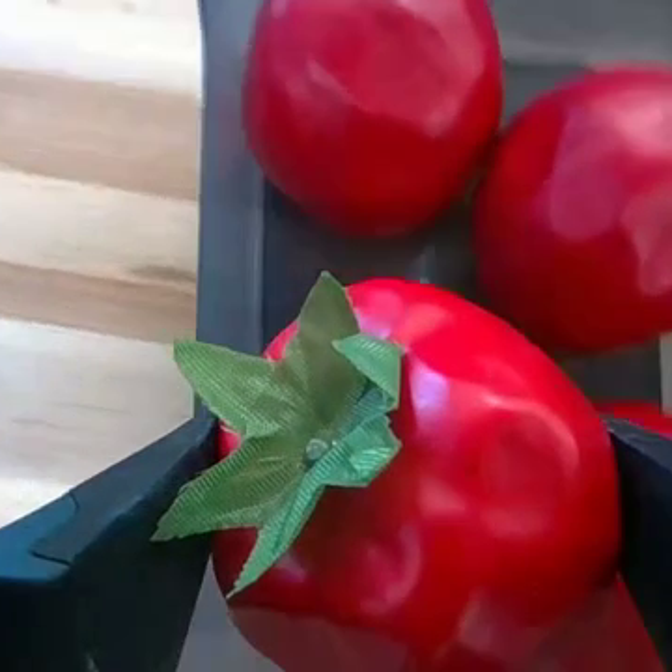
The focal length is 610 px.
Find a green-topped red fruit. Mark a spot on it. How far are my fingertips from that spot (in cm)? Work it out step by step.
Where the fingertips would meet: at (415, 441), depth ≈ 10.9 cm
Green-topped red fruit: at (406, 501), depth ≈ 8.1 cm
Forward = object depth − fingertip depth = 8.1 − 10.9 = -2.8 cm
Right of the fingertips ≈ -0.4 cm
Down from the fingertips ≈ 0.3 cm
Total distance = √(forward² + right² + down²) = √((-2.8)² + (-0.4)² + 0.3²) = 2.8 cm
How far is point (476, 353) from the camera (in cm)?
8.8
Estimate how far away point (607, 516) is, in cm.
8.8
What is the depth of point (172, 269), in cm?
18.1
